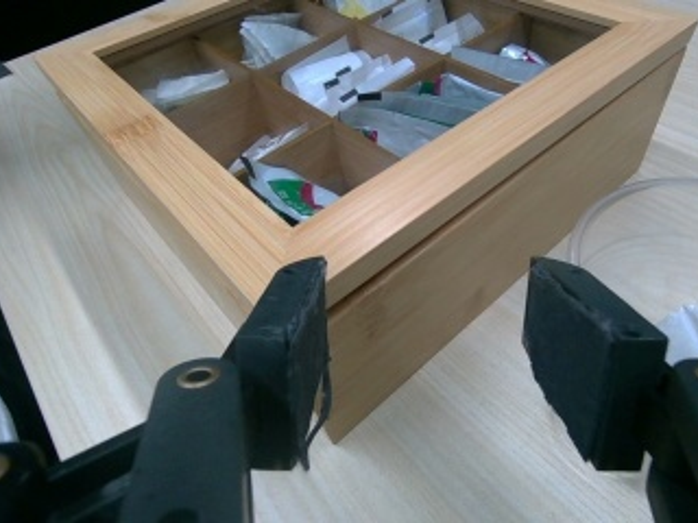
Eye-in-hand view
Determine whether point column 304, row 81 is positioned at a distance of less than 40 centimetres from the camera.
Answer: yes
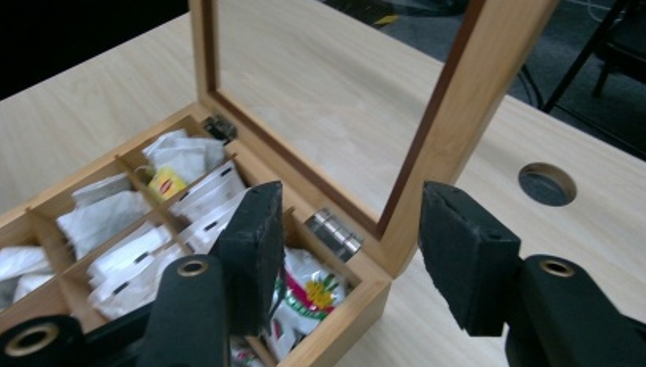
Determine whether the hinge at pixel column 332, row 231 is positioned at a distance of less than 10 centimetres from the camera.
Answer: no
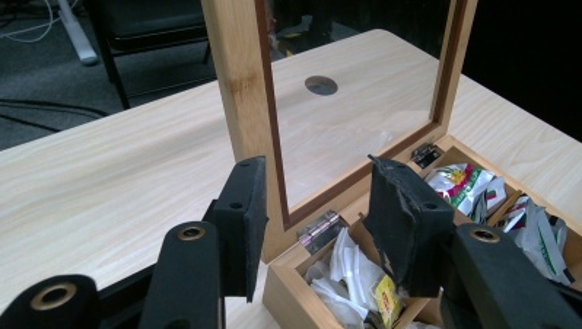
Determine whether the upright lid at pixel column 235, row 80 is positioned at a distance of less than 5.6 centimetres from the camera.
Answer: no
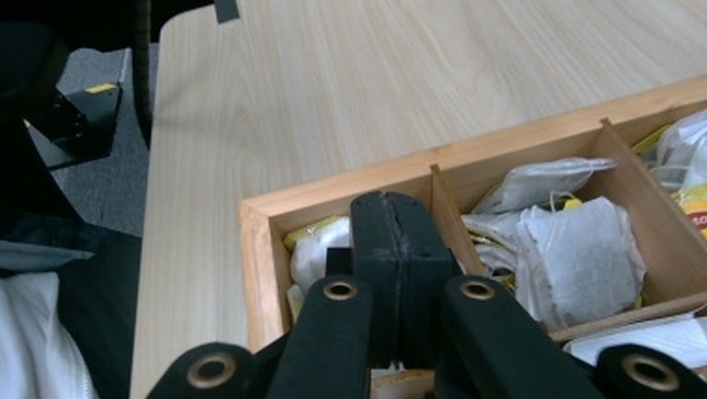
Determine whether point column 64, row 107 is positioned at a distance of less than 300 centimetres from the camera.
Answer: yes
